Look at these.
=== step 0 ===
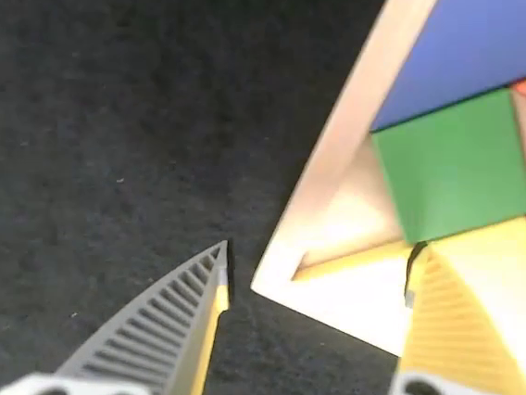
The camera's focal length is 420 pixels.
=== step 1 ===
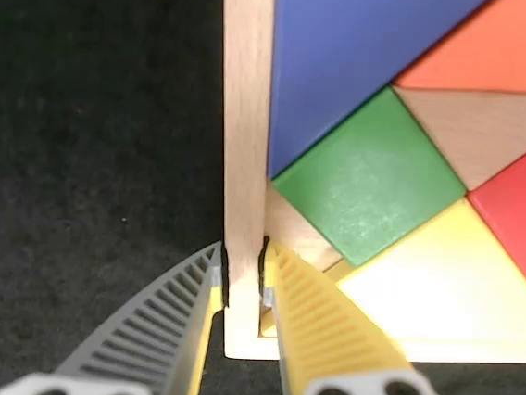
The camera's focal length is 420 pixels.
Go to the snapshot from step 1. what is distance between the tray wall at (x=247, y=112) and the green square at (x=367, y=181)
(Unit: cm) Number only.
3.3
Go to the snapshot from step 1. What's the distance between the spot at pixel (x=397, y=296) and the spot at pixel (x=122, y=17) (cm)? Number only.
10.1
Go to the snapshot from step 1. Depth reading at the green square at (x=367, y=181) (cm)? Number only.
10.3
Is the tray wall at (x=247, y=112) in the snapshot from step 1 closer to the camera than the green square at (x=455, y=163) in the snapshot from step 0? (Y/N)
Y
